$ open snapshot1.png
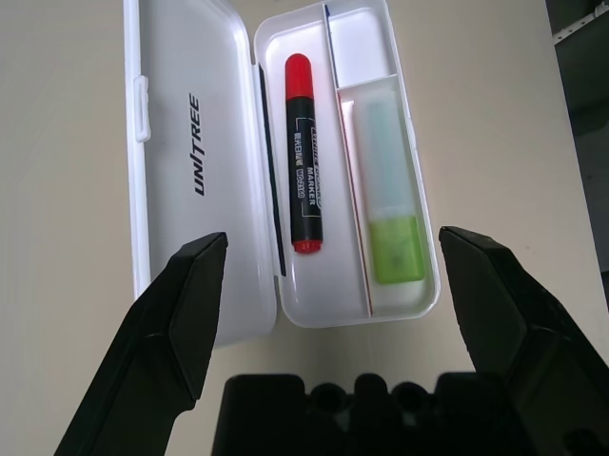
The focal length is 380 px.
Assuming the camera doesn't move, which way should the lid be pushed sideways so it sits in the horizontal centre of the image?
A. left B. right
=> B
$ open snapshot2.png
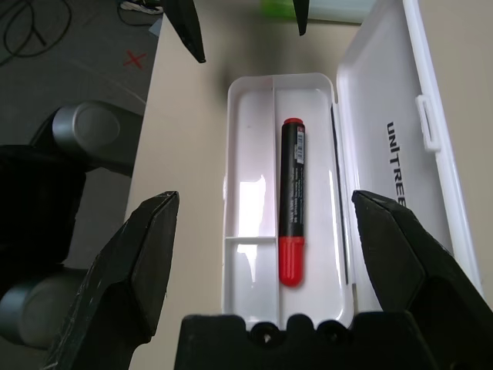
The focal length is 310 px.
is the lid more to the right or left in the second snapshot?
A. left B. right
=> B
